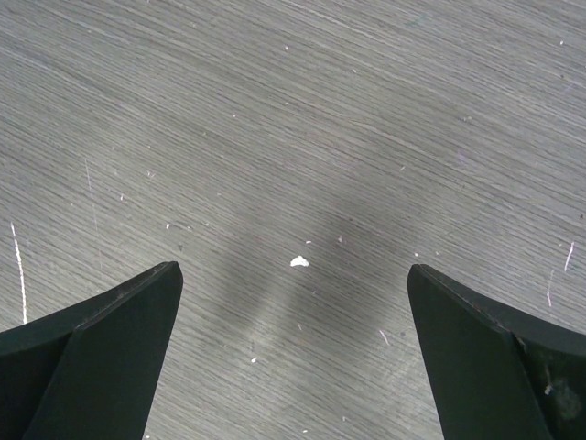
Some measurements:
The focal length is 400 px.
Who is nearer to the camera, the point at (479, 338) or the point at (299, 419)?
Answer: the point at (479, 338)
Distance of the point at (435, 108) relative to the point at (310, 249)?
Answer: around 11.1 cm
Depth-wise, the point at (157, 402) or the point at (68, 315): which comes first?
Answer: the point at (68, 315)
Would the point at (435, 108) be more than 18 cm from the camera in this shot?
Answer: yes
Please tell me the depth of the point at (372, 155) as seen from the camera.
Answer: around 23.4 cm
Guess how far the point at (310, 249) is from the lens.
Answer: around 23.3 cm
Let me check the distance from the point at (157, 402) to the point at (299, 419).
Answer: around 8.5 cm
